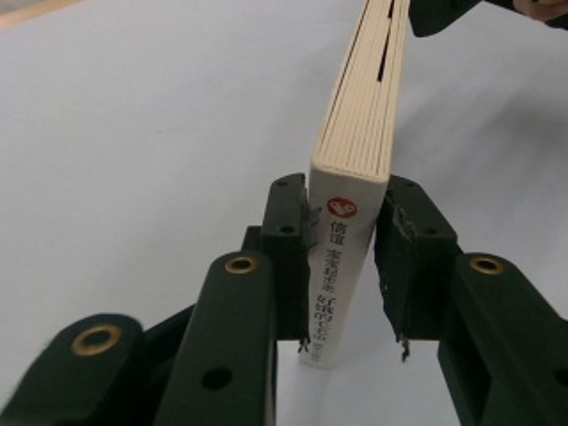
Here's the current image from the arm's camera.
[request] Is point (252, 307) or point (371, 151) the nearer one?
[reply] point (252, 307)
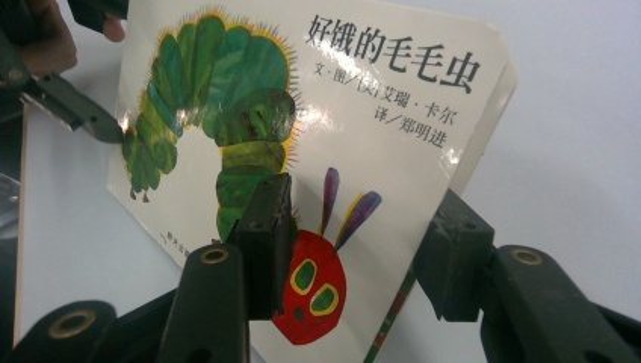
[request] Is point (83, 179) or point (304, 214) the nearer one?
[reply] point (304, 214)
